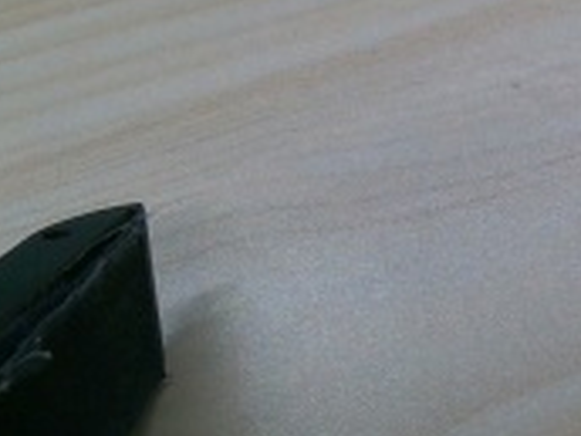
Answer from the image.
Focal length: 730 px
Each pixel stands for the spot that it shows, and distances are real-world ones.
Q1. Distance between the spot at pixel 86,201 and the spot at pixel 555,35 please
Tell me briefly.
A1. Close to 0.102 metres.

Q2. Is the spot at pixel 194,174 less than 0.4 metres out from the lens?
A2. Yep

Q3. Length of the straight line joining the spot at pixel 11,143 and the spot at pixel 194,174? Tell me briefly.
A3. Around 0.038 metres, point to point.

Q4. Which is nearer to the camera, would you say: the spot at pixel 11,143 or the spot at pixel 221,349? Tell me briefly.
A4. The spot at pixel 221,349 is nearer.

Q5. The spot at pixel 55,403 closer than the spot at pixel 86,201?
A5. Yep

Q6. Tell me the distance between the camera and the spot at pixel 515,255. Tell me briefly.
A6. Estimated at 0.133 metres.

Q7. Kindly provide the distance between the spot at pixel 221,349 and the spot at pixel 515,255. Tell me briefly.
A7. Estimated: 0.056 metres.

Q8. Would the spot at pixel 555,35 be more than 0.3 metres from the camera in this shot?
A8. Nope

